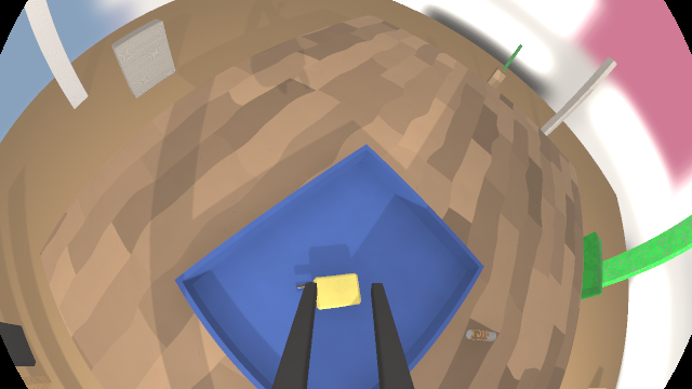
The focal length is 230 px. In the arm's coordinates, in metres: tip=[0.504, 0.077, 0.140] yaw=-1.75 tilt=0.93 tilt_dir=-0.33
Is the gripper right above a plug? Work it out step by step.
Plug: at (336, 291)
Where the gripper would land if lowered straight down: (322, 295)
Gap right in the image ≈ 0.015 m
Gap up in the image ≈ 0.005 m
Image right, in the arm's axes = (cos(yaw), sin(yaw)) = (cos(-1.75), sin(-1.75)) = (-0.178, -0.984)
Image up, in the arm's axes = (-sin(yaw), cos(yaw)) = (0.984, -0.178)
Move = gap right · image right + gap up · image up = 0.015 · (-0.178, -0.984) + 0.005 · (0.984, -0.178) = (0.002, -0.016) m
New position = tip + move = (0.504, 0.077) + (0.002, -0.016) = (0.506, 0.061) m
Length of the move = √(0.002² + (-0.016)²) = 0.016 m
Lined up (within 0.02 m)? 0.016 < 0.02, so yes
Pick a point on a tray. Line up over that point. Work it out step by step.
Tray: at (325, 241)
Where the gripper would land if lowered straight down: (322, 295)
Gap right in the image ≈ 0.005 m
Gap up in the image ≈ 0.064 m
Image right, in the arm's axes = (cos(yaw), sin(yaw)) = (cos(-1.75), sin(-1.75)) = (-0.178, -0.984)
Image up, in the arm's axes = (-sin(yaw), cos(yaw)) = (0.984, -0.178)
Move = gap right · image right + gap up · image up = 0.005 · (-0.178, -0.984) + 0.064 · (0.984, -0.178) = (0.062, -0.016) m
New position = tip + move = (0.504, 0.077) + (0.062, -0.016) = (0.566, 0.061) m
Length of the move = √(0.062² + (-0.016)²) = 0.064 m
Lined up to begin with (within 0.02 m)? 0.064 ≥ 0.02, so no
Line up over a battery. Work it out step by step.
Battery: at (480, 335)
Where the gripper would land if lowered straight down: (322, 295)
Gap right in the image ≈ 0.212 m
Gap up in the image ≈ -0.069 m
Image right, in the arm's axes = (cos(yaw), sin(yaw)) = (cos(-1.75), sin(-1.75)) = (-0.178, -0.984)
Image up, in the arm's axes = (-sin(yaw), cos(yaw)) = (0.984, -0.178)
Move = gap right · image right + gap up · image up = 0.212 · (-0.178, -0.984) + (-0.069) · (0.984, -0.178) = (-0.106, -0.196) m
New position = tip + move = (0.504, 0.077) + (-0.106, -0.196) = (0.398, -0.119) m
Length of the move = √((-0.106)² + (-0.196)²) = 0.223 m
Lined up to begin with (within 0.02 m)? 0.223 ≥ 0.02, so no
